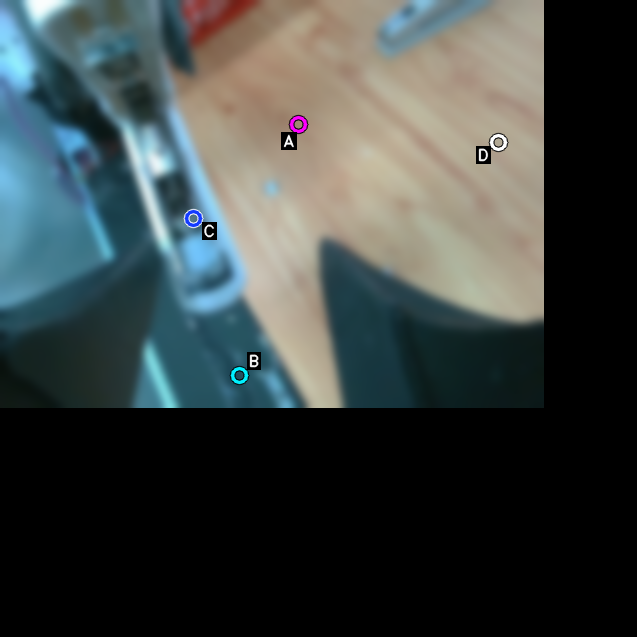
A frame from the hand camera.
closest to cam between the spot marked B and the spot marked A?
The spot marked B
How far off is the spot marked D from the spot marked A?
22.1 cm
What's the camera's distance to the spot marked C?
13.1 cm
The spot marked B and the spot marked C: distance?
30.2 cm
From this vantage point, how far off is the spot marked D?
41.0 cm
